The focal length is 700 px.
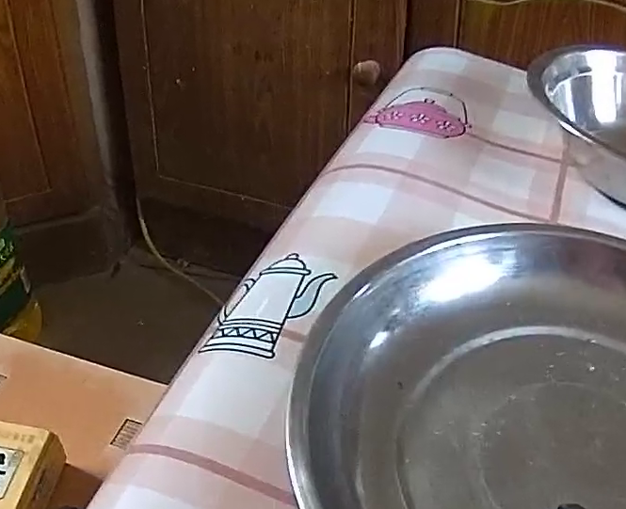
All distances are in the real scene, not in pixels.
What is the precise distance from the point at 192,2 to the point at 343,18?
0.181 meters

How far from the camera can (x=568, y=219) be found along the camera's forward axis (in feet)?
1.149

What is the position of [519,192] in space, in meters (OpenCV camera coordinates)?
(0.110, -0.035, 0.367)

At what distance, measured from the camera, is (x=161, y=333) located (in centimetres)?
91.8

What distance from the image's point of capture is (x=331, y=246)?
0.320 m

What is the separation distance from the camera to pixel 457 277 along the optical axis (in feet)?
0.928

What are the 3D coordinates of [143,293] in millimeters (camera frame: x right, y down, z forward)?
(-239, 51, 975)

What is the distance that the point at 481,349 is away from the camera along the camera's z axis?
0.272 m

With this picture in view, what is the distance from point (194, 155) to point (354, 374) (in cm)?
67.9

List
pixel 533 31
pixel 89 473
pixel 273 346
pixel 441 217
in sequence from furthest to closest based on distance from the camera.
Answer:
1. pixel 533 31
2. pixel 89 473
3. pixel 441 217
4. pixel 273 346

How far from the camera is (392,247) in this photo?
1.054 ft

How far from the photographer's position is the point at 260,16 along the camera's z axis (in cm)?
72.9

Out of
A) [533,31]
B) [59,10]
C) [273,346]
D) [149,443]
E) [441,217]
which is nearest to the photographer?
[149,443]

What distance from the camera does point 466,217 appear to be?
34.6 centimetres

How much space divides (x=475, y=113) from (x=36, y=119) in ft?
2.020

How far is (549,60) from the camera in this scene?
0.397 metres

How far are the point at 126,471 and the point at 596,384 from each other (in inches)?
7.20

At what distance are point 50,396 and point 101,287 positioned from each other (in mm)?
580

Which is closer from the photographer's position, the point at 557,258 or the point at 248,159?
the point at 557,258

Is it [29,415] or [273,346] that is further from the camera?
[29,415]

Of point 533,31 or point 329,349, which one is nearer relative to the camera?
point 329,349

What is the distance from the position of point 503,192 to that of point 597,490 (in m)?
0.184

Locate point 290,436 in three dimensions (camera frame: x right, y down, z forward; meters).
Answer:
(-0.007, 0.055, 0.210)
